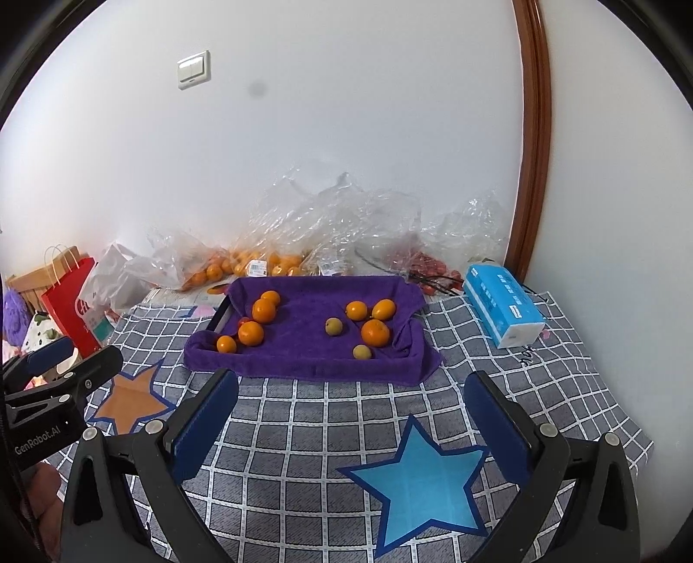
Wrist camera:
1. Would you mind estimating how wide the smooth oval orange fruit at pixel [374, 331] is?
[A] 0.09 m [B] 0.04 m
B
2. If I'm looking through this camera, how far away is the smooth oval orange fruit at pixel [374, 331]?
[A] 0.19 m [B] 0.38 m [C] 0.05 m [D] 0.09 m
B
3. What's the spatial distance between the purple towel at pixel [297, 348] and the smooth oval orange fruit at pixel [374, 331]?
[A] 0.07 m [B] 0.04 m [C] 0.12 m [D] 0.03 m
C
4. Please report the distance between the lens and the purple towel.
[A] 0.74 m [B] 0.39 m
B
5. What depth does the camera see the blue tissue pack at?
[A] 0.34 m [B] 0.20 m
A
